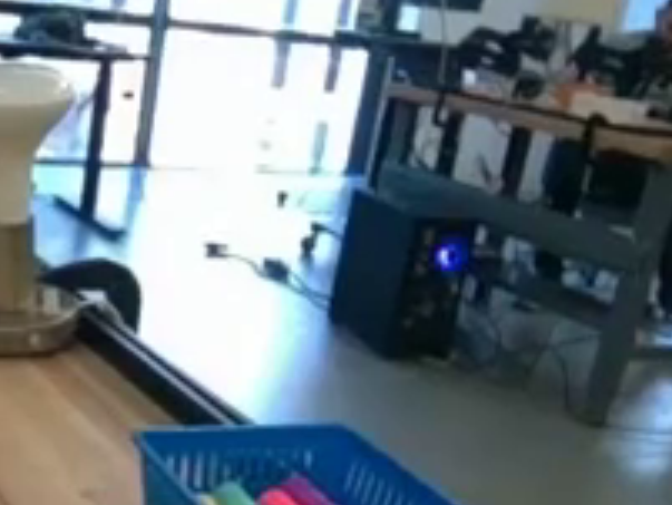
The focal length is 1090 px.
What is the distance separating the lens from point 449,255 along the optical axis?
3636mm

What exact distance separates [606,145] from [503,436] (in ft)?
2.758

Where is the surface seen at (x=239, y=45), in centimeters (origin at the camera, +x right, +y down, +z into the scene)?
(-46.3, -94.8, 520.2)

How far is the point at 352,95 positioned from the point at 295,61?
339 mm

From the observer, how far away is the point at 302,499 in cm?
45.2

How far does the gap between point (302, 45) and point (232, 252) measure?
4.424 feet

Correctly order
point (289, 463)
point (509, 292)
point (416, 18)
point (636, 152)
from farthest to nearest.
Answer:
point (416, 18)
point (509, 292)
point (636, 152)
point (289, 463)

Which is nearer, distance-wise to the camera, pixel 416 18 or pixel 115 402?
pixel 115 402

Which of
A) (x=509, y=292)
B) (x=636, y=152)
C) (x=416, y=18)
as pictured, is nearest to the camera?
(x=636, y=152)

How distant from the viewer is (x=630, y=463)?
3120 millimetres

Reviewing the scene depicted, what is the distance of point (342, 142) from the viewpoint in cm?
557.1

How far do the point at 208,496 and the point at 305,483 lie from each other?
0.177ft

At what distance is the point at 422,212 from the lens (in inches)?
140.49

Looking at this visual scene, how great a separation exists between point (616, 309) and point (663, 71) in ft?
2.369

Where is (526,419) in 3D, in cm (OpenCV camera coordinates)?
(52.3, 48.2, 329.3)

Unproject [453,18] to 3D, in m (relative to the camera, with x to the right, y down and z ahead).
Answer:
(0.393, -0.845, 4.351)

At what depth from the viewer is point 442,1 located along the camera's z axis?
14.102ft

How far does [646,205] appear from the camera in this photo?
334.8 centimetres

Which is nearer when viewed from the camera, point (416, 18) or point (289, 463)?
point (289, 463)

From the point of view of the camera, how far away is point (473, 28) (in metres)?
4.351

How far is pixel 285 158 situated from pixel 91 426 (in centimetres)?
490.7

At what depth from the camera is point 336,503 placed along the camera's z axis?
18.71 inches
